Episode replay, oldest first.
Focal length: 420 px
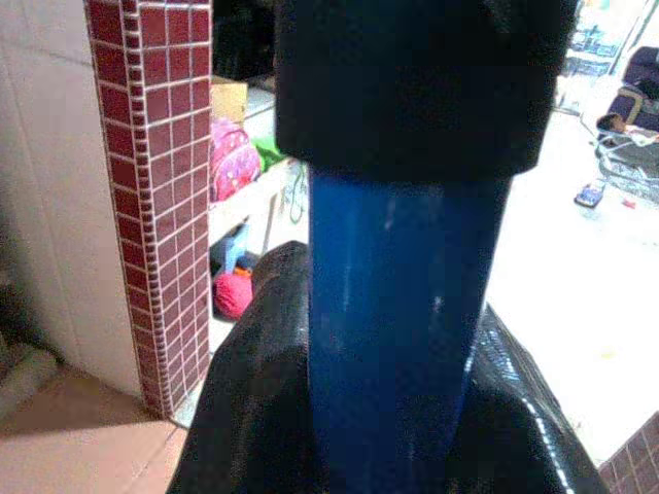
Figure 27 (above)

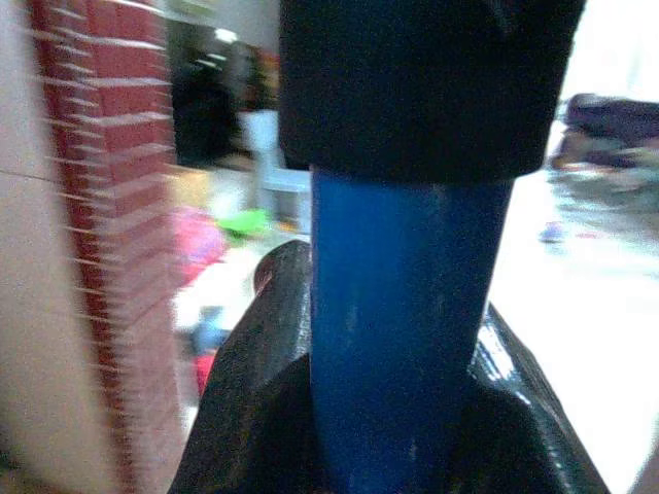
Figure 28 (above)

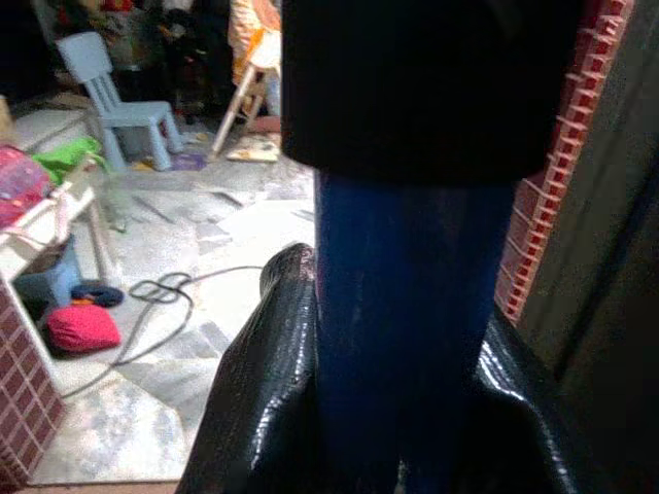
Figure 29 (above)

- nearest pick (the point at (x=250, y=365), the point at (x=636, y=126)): the point at (x=250, y=365)
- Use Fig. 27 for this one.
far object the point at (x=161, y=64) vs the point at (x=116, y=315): the point at (x=116, y=315)
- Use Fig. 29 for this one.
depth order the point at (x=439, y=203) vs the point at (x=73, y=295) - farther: the point at (x=73, y=295)
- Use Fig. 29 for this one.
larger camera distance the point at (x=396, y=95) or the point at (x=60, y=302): the point at (x=60, y=302)
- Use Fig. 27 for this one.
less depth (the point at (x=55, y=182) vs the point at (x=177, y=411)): the point at (x=55, y=182)
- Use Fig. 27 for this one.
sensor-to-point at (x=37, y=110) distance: 671mm
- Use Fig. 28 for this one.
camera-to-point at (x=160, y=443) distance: 853mm
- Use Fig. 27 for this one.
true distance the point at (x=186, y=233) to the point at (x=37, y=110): 298mm
